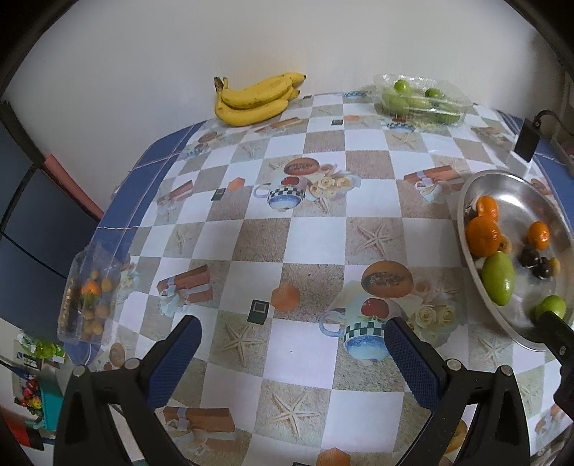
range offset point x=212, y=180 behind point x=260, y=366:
157mm
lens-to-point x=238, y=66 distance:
382mm
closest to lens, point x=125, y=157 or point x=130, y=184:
Point x=130, y=184
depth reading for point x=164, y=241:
315mm
